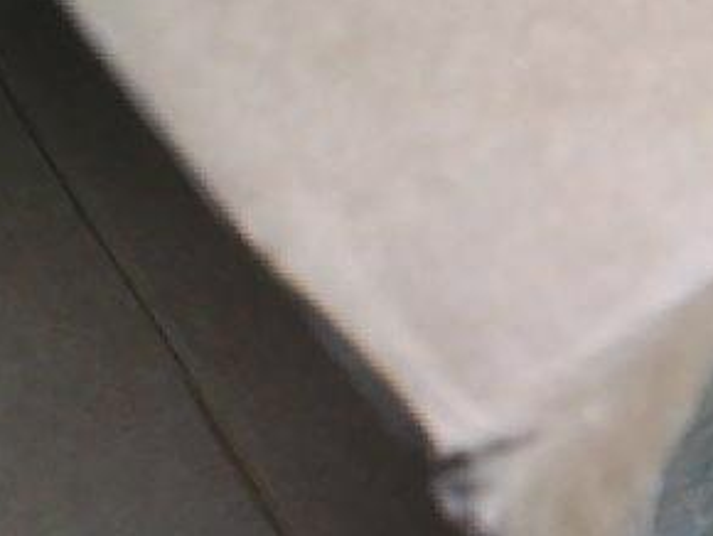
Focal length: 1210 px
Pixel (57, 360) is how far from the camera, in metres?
Roughly 0.286 m
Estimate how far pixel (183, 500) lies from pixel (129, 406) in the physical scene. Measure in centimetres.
Roughly 2.5 cm
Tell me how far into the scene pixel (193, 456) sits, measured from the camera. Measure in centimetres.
Roughly 27.2 cm
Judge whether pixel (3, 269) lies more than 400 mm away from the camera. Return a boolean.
False
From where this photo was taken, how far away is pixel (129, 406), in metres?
Roughly 0.279 m
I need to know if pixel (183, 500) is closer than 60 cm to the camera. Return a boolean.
True
